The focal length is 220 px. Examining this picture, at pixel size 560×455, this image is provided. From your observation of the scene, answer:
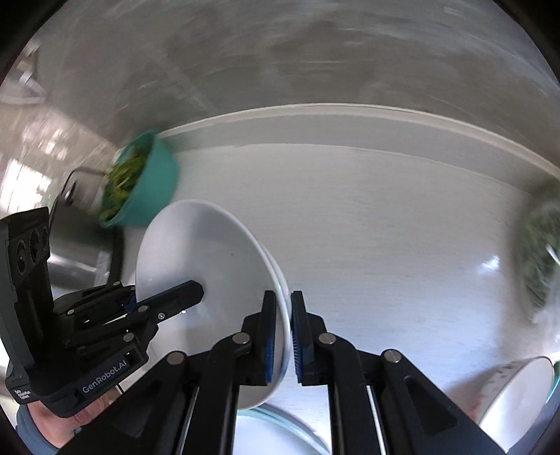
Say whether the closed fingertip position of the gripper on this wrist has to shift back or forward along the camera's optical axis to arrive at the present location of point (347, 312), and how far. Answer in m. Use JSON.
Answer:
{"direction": "forward", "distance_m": 0.060}

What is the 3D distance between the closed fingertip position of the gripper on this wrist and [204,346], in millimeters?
76

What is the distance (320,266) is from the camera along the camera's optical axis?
0.696ft

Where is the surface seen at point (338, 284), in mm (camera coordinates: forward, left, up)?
(200, -56, -40)

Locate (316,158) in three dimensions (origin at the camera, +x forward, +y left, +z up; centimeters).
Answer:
(24.8, -4.5, 10.4)

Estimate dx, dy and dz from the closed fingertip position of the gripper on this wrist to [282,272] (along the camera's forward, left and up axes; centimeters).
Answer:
(9.7, -0.1, 0.5)

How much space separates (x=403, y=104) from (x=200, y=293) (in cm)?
24.9

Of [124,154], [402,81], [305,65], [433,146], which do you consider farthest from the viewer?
[124,154]

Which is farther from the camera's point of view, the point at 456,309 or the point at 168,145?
the point at 168,145

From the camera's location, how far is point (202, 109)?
0.25 metres

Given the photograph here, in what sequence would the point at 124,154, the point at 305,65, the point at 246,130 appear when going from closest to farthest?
the point at 305,65 → the point at 246,130 → the point at 124,154

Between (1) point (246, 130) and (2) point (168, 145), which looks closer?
(1) point (246, 130)

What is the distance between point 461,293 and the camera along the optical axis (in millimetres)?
147

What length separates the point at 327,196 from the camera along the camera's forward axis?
0.753 ft

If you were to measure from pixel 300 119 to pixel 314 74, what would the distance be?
0.215 feet

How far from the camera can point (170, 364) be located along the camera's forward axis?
0.189 ft

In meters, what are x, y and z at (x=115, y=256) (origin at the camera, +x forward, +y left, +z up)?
(0.353, 0.348, -0.029)

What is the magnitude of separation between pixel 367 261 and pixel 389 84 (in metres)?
0.17

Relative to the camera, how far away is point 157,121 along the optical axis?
0.30 meters

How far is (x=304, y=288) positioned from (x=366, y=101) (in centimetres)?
20.4

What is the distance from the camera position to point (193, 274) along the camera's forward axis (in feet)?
0.49

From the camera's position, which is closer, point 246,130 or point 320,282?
point 320,282

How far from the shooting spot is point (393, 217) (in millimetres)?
195

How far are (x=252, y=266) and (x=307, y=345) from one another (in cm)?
7.1

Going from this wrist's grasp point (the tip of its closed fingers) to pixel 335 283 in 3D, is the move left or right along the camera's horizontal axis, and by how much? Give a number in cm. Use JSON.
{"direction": "right", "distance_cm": 5.3}

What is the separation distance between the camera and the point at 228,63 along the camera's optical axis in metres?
0.16

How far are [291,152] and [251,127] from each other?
0.07 metres
